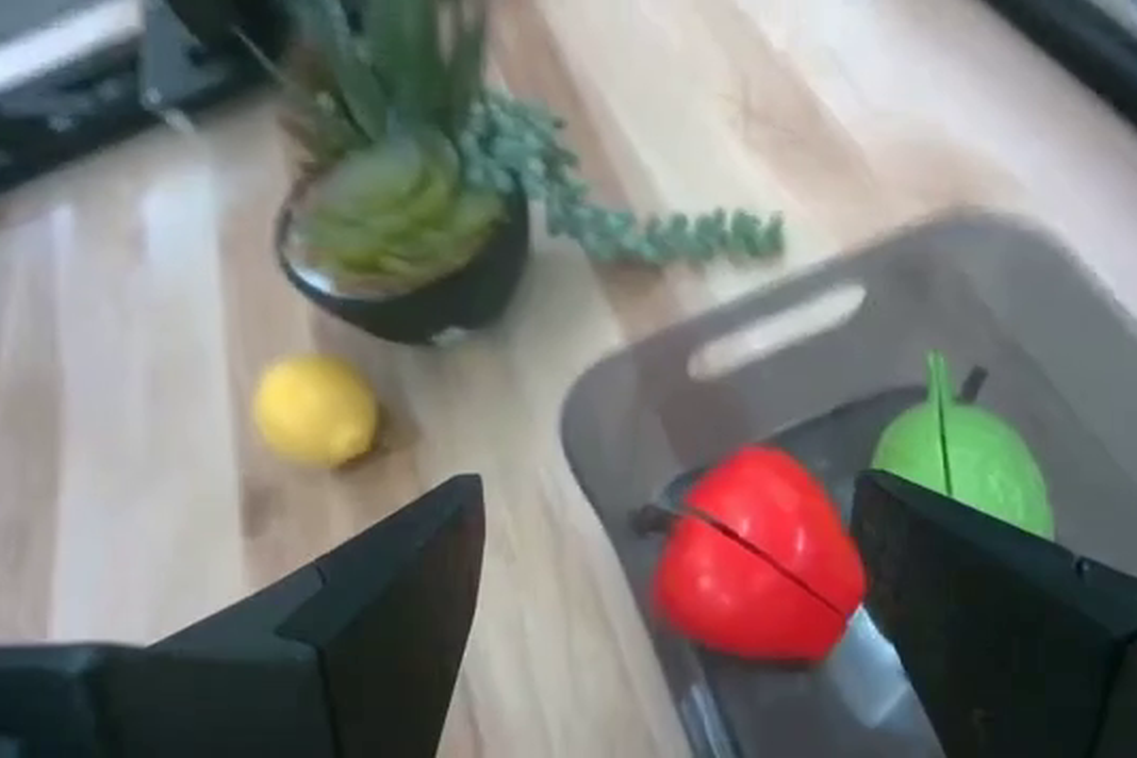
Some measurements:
Measured across, the yellow lemon comes to 4.5 centimeters.
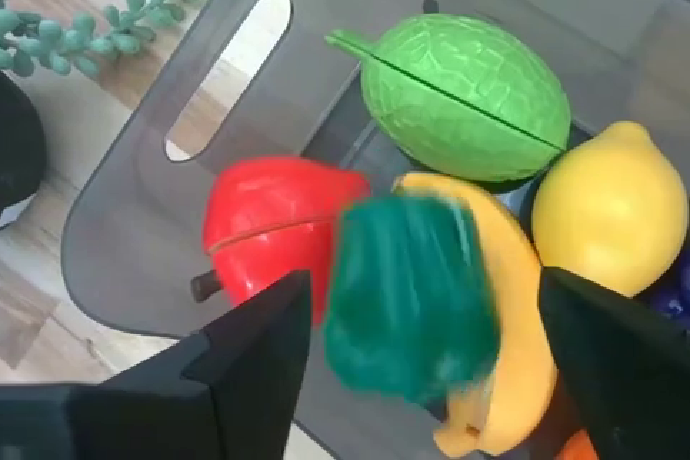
Measured across, the light green fruit comes to 6.1 centimeters.
